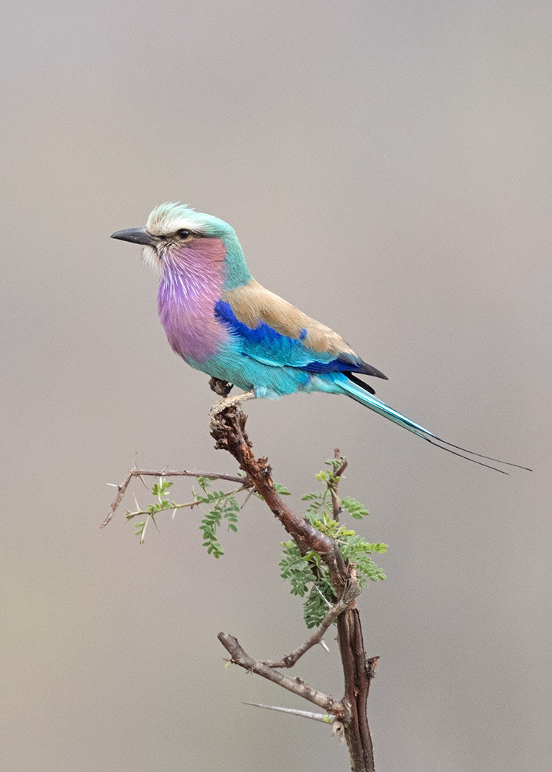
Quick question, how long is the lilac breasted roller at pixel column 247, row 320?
~0.357 m
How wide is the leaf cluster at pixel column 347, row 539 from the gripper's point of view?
~0.073 m
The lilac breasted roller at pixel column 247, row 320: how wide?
~0.078 m
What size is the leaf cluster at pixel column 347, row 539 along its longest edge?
~0.121 m
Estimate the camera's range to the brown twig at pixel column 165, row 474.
~0.803 m
